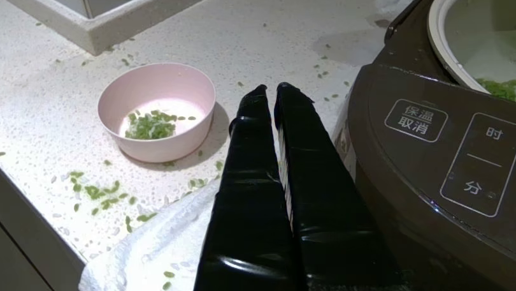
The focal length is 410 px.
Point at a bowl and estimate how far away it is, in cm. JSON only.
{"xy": [169, 88], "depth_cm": 46.1}
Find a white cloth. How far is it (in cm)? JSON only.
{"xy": [123, 279], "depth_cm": 31.4}
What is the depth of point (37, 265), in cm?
67.4
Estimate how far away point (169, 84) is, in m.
0.459
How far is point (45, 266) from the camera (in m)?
0.685
